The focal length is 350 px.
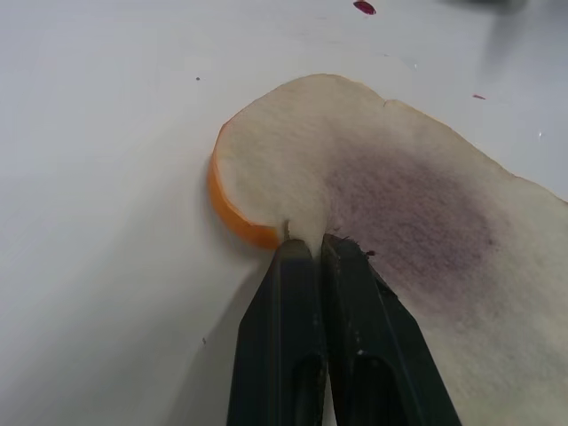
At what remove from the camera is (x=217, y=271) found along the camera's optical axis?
10.1 cm

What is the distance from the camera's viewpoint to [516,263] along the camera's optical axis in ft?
0.366

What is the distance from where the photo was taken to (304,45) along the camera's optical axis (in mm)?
173

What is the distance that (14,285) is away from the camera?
0.091m

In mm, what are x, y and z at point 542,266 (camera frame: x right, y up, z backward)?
(85, -16, -113)

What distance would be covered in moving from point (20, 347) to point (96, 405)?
0.024 meters

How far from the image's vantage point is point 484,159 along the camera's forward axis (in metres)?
0.136

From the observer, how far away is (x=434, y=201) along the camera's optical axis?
11.9cm

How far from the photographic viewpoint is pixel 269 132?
0.381 feet

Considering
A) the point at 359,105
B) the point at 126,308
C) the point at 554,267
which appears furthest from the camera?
the point at 359,105

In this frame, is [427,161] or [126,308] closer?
[126,308]

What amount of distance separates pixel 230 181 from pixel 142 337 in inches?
1.89

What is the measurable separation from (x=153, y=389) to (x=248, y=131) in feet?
0.257

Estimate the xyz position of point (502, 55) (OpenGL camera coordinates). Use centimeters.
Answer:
(13.4, 9.9, -20.9)

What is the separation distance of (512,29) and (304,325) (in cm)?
26.9

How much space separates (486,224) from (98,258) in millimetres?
123

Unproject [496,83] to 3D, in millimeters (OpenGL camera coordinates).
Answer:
(118, 75, -190)

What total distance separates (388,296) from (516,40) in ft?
0.785

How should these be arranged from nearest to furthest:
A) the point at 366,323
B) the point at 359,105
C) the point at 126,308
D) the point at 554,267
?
the point at 366,323, the point at 126,308, the point at 554,267, the point at 359,105

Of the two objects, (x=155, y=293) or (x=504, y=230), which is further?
(x=504, y=230)

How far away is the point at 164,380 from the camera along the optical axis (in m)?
0.086

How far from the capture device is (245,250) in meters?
0.104

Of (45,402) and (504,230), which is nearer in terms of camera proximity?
(45,402)
